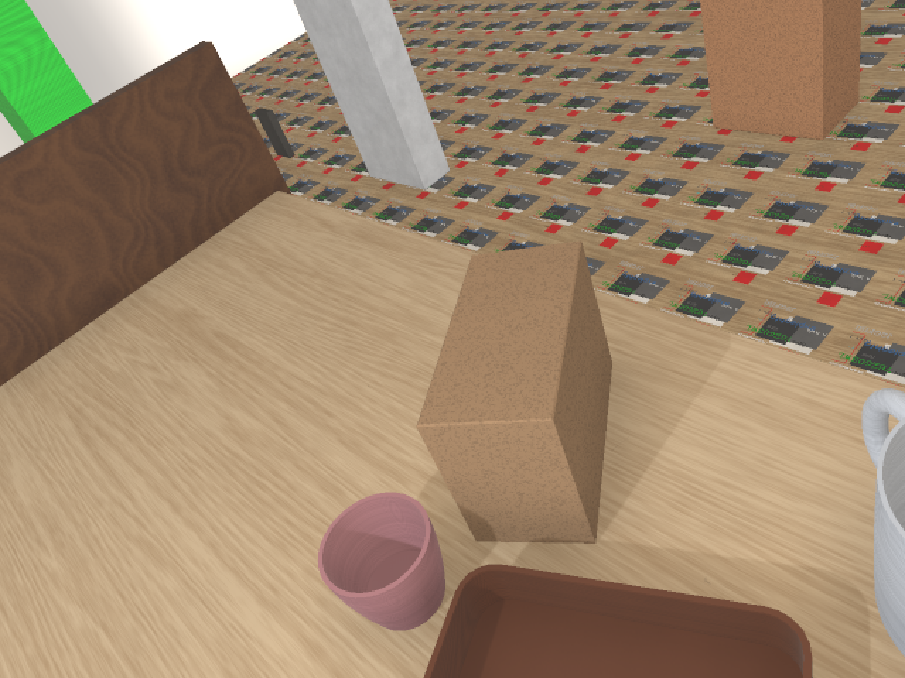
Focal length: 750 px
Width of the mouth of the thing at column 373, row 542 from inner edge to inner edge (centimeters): 5.1
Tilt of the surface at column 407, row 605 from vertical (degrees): 9
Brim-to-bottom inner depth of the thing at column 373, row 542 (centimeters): 3.8
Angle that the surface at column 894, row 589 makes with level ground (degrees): 89
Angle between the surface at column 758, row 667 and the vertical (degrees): 90
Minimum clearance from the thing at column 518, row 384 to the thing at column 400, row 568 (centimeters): 1.4
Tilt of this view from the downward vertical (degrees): 52
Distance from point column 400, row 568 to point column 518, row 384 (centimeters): 12.1
